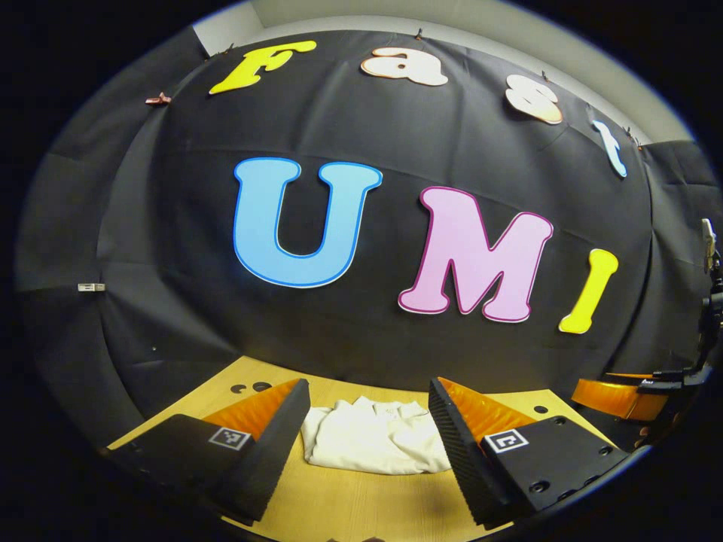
In this image, the depth of point (239,359) is roughly 60.8 centimetres.
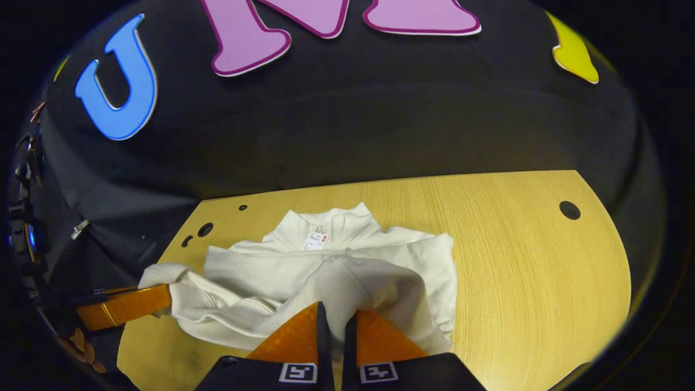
In this image, the depth of point (481,142) is roughly 33.0 centimetres.
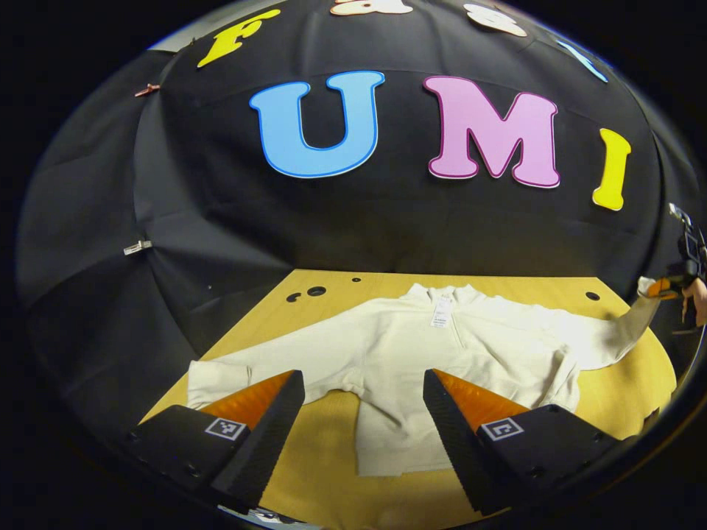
In this image, the depth of point (527,168) is roughly 38.4 centimetres.
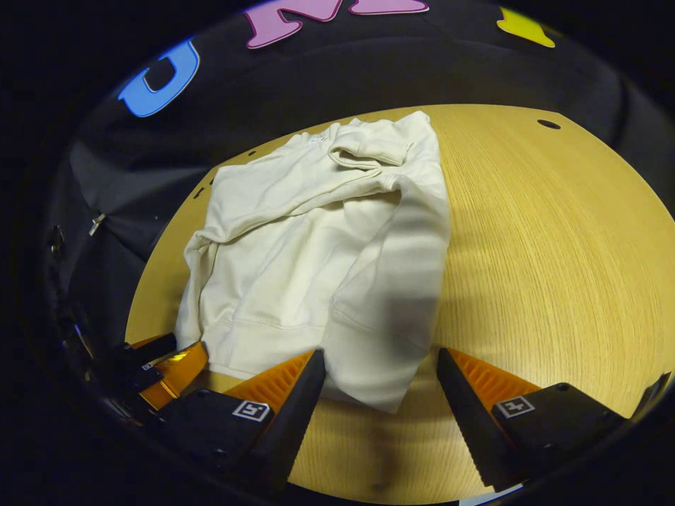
In this image, the depth of the sweatshirt at (295,239) is roughly 23.0 centimetres.
